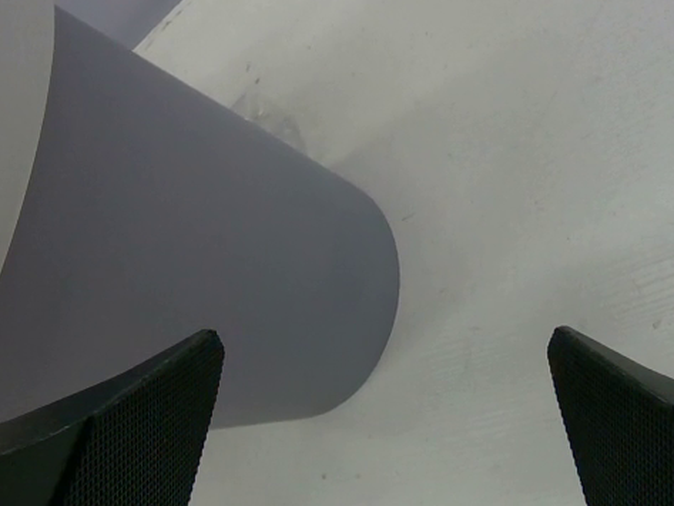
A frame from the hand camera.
viewer distance to the point at <369, 136>	0.439 metres.
the point at <441, 439> observed depth	0.339 metres.
3D dist the point at <663, 305> to the point at <299, 127>	0.331 metres.
depth at the point at <388, 91>	0.436 metres.
the point at <395, 94> camera distance	0.431 metres.
spatial distance the point at <395, 94> to the point at <369, 136>	0.037 metres.
closer one (the point at <600, 9>, the point at <299, 127>)	The point at <600, 9>.
